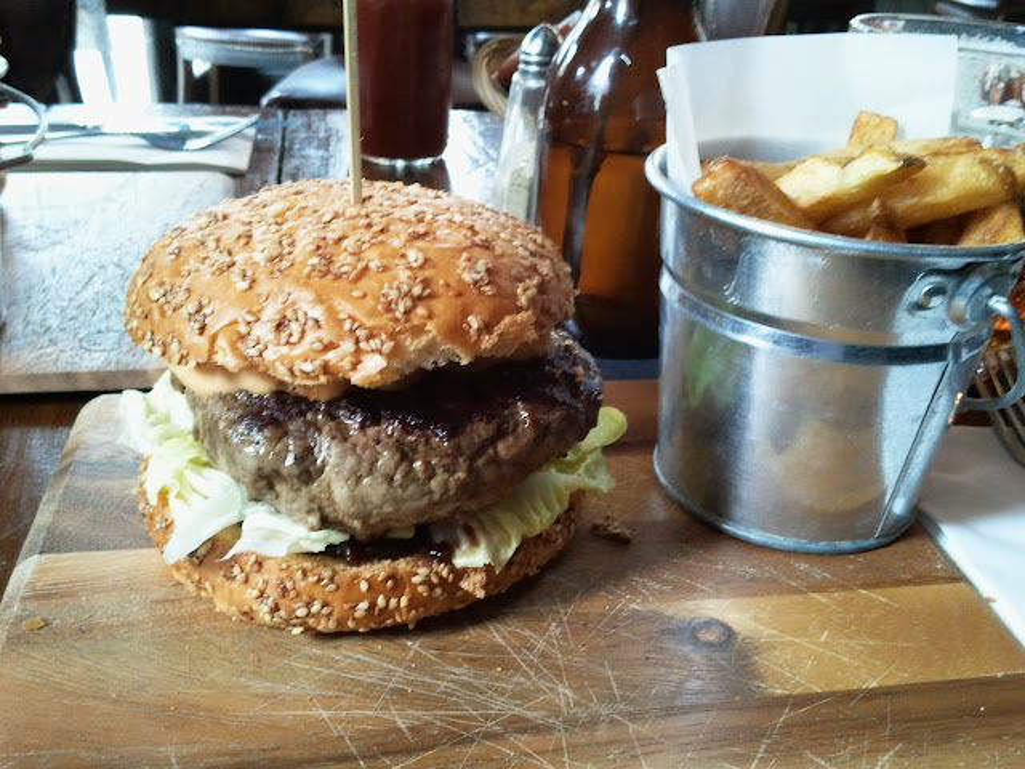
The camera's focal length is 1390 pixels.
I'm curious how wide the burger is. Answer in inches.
~4.4 in
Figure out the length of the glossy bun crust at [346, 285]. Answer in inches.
~4.2 in
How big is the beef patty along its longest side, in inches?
~3.7 in
